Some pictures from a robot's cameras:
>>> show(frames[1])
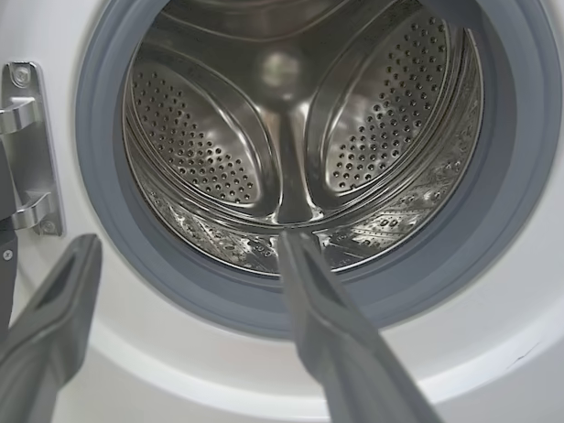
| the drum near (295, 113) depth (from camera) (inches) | 28.4 |
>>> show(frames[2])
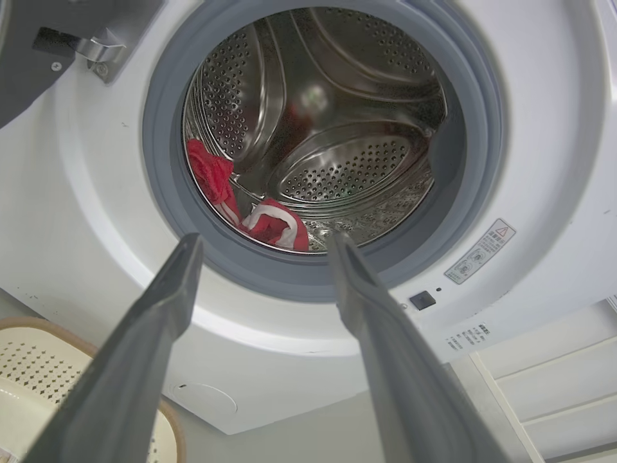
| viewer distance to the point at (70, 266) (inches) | 15.0 |
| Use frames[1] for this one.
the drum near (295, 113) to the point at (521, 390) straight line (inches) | 18.4 |
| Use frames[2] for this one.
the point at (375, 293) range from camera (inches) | 3.3 |
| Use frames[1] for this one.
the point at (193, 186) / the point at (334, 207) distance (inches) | 9.4 |
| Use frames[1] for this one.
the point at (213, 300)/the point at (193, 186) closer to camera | point at (213, 300) |
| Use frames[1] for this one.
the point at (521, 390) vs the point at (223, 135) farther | point at (223, 135) |
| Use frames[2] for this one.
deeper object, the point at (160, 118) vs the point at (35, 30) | point at (160, 118) |
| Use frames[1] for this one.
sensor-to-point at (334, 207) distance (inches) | 31.0 |
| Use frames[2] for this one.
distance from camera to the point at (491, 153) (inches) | 11.7 |
